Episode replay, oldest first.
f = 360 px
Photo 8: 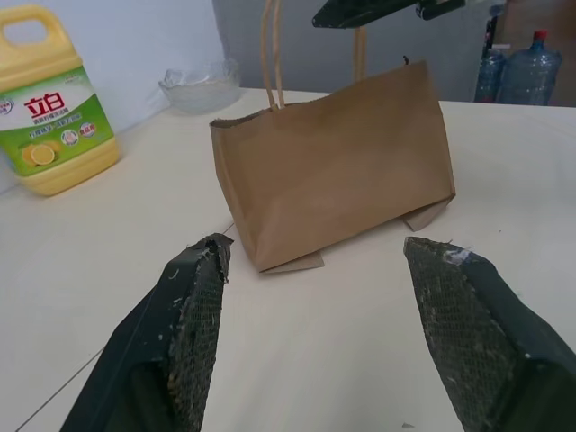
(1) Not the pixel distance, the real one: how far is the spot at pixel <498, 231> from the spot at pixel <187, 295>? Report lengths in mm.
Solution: about 320mm
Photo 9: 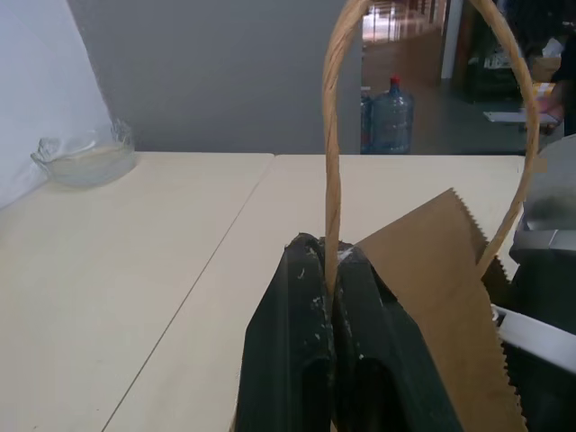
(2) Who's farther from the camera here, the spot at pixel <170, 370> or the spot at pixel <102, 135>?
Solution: the spot at pixel <102, 135>
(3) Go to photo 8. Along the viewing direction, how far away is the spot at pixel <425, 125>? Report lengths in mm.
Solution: about 315mm
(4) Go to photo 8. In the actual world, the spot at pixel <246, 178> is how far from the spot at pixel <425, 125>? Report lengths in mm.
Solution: about 167mm
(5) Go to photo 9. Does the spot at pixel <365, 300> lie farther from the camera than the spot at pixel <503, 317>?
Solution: no
